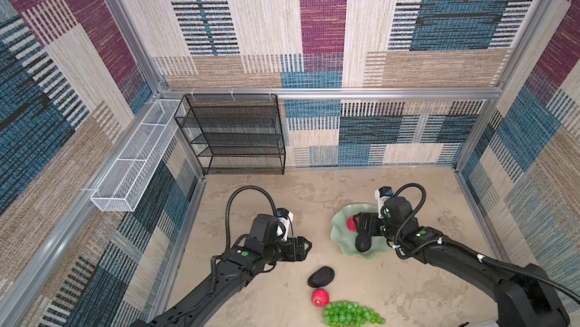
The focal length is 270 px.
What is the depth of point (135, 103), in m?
0.850
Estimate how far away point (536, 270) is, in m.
0.462
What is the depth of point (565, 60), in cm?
71.6
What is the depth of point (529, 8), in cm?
79.1
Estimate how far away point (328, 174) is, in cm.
121.8
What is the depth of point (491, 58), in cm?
90.0
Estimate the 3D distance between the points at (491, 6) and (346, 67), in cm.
44.4
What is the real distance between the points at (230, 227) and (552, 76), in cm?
98.2
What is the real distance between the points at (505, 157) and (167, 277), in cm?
129.4
